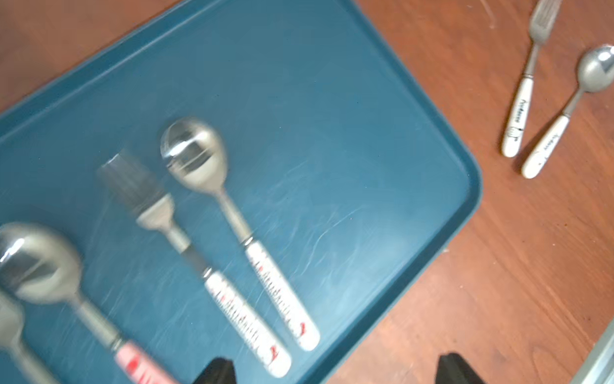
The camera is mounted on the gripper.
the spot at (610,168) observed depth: 316 mm
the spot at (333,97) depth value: 277 mm
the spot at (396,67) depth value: 283 mm
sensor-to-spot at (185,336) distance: 246 mm
